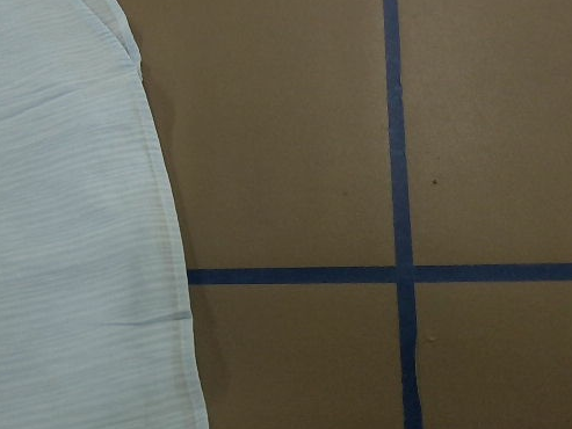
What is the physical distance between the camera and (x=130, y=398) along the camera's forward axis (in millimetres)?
315

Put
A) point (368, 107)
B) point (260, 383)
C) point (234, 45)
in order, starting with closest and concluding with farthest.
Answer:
point (260, 383) → point (368, 107) → point (234, 45)

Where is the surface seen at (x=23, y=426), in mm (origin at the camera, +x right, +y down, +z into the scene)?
(-159, 129, 319)

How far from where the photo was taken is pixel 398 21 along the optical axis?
0.376 m

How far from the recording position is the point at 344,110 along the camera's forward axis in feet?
1.181

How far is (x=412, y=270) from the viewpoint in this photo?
0.320 metres

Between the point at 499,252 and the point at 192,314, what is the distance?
18.5 centimetres

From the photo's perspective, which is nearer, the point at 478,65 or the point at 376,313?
the point at 376,313

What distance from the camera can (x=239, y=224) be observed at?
0.345 meters

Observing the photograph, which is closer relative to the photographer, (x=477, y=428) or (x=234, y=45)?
(x=477, y=428)

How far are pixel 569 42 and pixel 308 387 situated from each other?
272 millimetres

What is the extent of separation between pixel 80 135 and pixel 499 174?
28.6 centimetres

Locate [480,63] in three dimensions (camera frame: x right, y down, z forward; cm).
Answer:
(12.7, -9.9, 35.6)

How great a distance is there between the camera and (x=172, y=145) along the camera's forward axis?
1.220ft

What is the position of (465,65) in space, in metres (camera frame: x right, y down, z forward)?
(0.117, -0.098, 0.357)

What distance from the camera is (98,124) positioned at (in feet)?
1.264

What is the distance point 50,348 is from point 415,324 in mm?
225

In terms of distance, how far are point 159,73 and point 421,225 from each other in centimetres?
21.8

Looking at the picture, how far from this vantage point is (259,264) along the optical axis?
33.4 centimetres

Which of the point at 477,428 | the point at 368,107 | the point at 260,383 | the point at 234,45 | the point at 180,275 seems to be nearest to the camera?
the point at 477,428

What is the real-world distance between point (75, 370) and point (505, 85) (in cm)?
32.3

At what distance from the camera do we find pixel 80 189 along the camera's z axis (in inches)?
14.60

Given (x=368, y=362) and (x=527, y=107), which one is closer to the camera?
(x=368, y=362)
